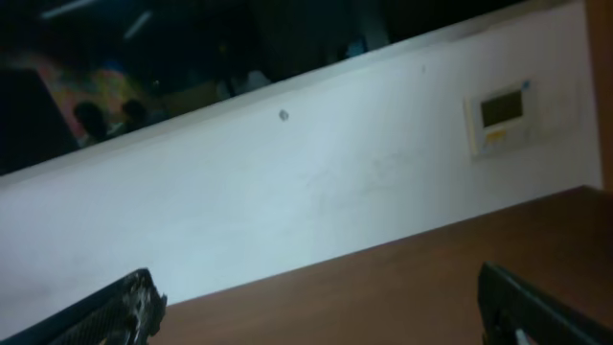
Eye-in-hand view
**If you measured from the camera, would the spot at x=331, y=73 or the spot at x=465, y=212 be closer? Answer in a sentence.**
It's the spot at x=331, y=73.

**dist the spot at x=220, y=200 to the spot at x=258, y=86, in cm? Answer in a sentence.**
I get 24.8 cm.

**Could you check if the spot at x=465, y=201 is closer to the camera than 40 cm? Answer yes or no.**
No.

**Compute the depth of the spot at x=220, y=200 in camera coordinates. Measure in cm. Tell me briefly.**
Close to 65.4 cm.

**From the camera, how far is the spot at x=310, y=124, in cm? Tell me briefly.**
About 60.6 cm.

